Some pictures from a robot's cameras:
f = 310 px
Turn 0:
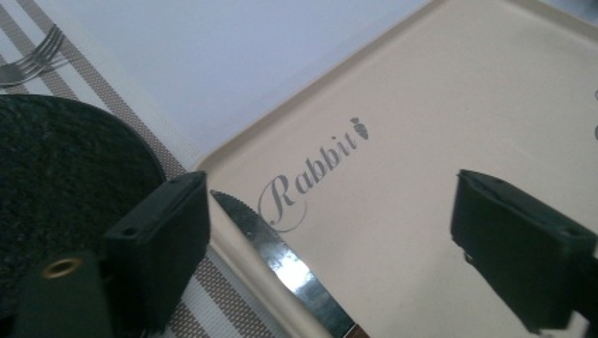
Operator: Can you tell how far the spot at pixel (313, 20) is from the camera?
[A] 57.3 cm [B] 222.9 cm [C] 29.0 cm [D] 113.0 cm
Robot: C
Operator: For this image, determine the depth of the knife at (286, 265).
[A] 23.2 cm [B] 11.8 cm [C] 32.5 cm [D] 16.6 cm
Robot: D
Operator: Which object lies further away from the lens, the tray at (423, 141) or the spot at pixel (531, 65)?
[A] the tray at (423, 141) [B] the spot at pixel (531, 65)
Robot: B
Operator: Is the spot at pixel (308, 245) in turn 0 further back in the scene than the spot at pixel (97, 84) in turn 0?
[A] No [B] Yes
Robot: A
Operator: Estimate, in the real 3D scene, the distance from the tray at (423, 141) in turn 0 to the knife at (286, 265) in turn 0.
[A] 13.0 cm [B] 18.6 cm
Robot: A
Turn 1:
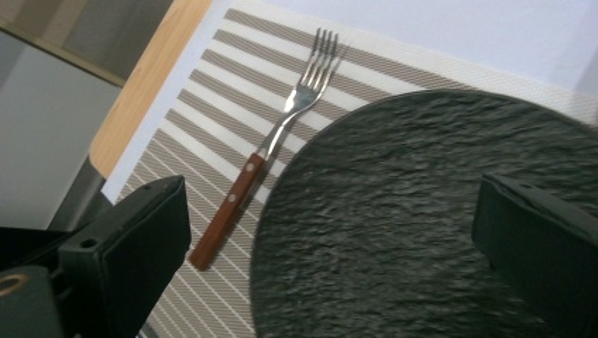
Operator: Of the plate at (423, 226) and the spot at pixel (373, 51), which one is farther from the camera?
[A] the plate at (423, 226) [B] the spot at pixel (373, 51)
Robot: B
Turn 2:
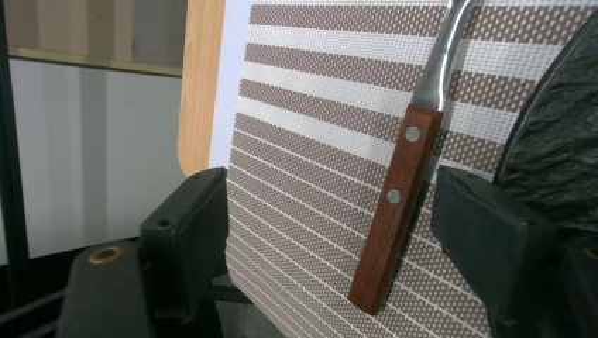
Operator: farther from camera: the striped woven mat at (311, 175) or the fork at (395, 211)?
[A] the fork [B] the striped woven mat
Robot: B
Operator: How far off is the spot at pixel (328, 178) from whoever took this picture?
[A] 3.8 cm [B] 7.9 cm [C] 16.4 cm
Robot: C
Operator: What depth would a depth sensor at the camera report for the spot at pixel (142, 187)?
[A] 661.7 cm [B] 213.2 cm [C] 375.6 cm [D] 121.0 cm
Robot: D
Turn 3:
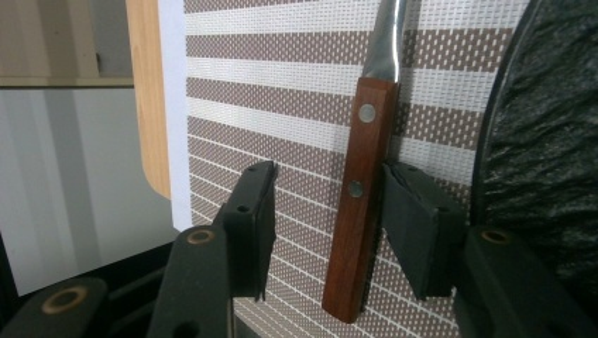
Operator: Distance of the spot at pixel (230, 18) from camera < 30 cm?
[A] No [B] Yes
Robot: B
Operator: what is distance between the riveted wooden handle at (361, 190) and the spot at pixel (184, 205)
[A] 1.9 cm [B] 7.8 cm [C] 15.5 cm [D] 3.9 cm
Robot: C
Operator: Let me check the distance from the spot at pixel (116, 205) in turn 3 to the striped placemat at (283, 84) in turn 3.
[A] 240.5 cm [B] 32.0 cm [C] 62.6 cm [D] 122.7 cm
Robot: D
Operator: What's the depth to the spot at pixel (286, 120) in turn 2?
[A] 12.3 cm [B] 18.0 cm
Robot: B
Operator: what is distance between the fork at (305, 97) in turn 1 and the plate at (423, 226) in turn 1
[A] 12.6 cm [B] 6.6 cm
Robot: A
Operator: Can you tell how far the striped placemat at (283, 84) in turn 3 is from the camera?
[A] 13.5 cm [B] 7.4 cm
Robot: A
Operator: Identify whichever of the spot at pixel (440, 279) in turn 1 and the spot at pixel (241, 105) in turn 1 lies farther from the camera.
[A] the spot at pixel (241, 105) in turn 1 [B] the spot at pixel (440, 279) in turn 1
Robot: A
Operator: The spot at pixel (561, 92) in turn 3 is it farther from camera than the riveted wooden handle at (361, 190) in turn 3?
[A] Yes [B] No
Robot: B
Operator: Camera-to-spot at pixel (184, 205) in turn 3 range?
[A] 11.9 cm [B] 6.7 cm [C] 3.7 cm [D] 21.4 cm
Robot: D
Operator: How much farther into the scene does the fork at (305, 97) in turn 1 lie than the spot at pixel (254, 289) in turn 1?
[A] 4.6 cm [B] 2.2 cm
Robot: A
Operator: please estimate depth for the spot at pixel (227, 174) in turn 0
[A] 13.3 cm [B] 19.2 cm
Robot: B
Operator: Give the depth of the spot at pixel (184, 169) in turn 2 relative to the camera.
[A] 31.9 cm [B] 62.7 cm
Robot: A
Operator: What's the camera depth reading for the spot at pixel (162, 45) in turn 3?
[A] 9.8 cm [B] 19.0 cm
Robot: B
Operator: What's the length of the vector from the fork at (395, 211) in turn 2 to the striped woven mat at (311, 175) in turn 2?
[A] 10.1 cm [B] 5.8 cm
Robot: B
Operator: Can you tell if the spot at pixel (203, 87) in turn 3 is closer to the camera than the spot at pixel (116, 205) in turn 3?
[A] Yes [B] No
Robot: A
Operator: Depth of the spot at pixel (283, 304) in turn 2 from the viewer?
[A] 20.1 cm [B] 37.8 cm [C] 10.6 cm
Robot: A
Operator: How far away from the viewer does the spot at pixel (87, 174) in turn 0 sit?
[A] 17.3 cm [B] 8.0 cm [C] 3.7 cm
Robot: A
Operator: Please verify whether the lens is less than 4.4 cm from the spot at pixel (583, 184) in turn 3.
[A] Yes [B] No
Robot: B
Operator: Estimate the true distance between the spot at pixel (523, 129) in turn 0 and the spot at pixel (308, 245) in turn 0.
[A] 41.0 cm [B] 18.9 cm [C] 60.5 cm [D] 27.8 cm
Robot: B
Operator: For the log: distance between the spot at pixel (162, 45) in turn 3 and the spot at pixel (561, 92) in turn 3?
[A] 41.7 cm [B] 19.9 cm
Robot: B
